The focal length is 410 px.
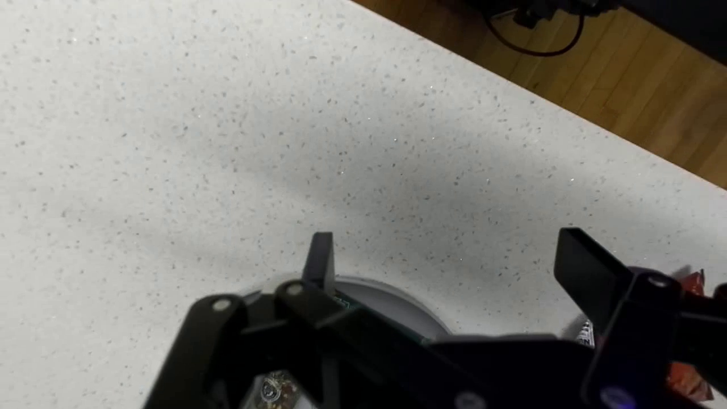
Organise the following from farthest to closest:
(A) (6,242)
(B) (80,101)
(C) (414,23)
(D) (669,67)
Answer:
(D) (669,67) → (C) (414,23) → (A) (6,242) → (B) (80,101)

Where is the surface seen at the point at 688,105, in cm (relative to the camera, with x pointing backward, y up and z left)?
(-120.6, 27.4, -93.4)

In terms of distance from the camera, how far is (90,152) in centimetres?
27.6

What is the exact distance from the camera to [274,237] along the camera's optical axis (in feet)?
1.02

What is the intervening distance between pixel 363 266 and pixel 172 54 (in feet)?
0.65

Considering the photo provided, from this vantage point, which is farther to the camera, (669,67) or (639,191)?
(669,67)

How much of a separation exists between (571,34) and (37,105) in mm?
1176

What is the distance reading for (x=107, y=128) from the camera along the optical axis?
0.27 meters

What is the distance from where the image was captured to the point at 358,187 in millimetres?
300

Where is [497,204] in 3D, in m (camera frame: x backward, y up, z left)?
(-0.314, -0.003, -0.099)

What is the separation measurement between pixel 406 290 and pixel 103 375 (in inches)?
10.27

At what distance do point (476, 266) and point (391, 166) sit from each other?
0.362ft

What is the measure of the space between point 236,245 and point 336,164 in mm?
98

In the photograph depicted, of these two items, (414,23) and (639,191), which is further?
(414,23)

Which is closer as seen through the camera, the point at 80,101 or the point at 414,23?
the point at 80,101

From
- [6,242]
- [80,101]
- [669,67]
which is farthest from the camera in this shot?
[669,67]

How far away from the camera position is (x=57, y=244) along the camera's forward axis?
0.30 meters

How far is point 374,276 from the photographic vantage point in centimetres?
32.9

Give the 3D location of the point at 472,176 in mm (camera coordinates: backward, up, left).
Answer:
(-304, 17, -77)

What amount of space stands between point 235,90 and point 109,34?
0.08 metres

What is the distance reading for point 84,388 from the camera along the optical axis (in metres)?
0.35

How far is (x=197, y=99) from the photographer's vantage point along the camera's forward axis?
0.27 metres

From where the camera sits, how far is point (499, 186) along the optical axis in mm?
308
